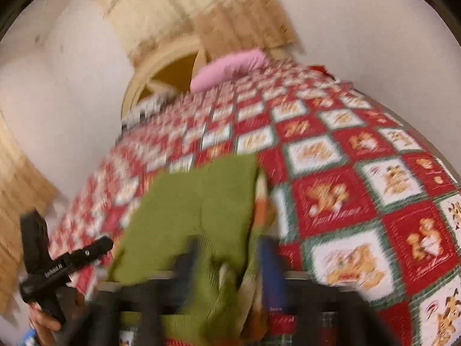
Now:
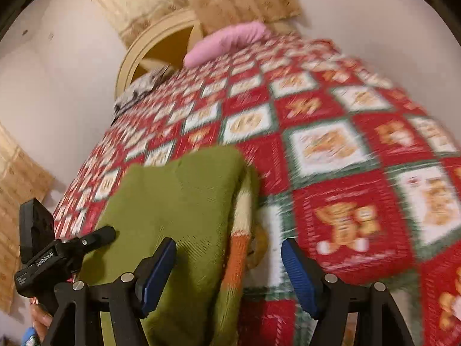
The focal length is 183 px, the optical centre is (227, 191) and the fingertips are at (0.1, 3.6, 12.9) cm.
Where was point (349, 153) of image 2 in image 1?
[328, 156]
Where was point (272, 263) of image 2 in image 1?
[280, 223]
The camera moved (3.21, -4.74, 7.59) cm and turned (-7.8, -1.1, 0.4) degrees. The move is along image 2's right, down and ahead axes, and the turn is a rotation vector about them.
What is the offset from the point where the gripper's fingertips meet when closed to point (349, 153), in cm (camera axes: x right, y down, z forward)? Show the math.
In image 1: (328, 156)
Lens distortion: large, but it mostly cancels out here
Without the rotation = (328, 156) rotated by (7.8, 1.1, -0.4) degrees = (336, 128)
Shift in y = 128 − 153 = -25 px
Pixels from centre = 128 − 191 = -63 px
Depth = (focal length × move down − pixels from centre × move ahead) / shift = (183 × (-4.74) − (-63) × 7.59) / (-25) = (-867.42 − (-478.17)) / (-25) = -389.25 / (-25) = 15.6 cm
Right of the camera ≈ 12.7 cm
Down from the camera ≈ -4.0 cm
Offset = (right, down, depth) − fingertips = (12.7, -4.0, 15.6) − (0.1, 3.6, 12.9) = (12.6, -7.6, 2.7) cm
If I closed now, would that point be between the fingertips? no
